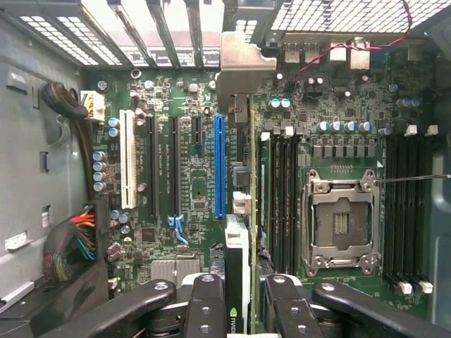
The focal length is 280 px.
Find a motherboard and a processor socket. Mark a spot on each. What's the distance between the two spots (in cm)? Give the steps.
Motherboard: pixel (171, 156), depth ≈ 25.4 cm
Processor socket: pixel (340, 218), depth ≈ 26.4 cm
Difference across the image ≈ 16.9 cm
Depth difference = 26.4 − 25.4 = 1.0 cm
Straight-line distance = √(difference across the image² + depth difference²) = √(16.9² + 1.0²) = 16.9 cm
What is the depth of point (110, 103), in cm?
25.0
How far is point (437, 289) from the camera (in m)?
0.265
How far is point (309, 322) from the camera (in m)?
0.077
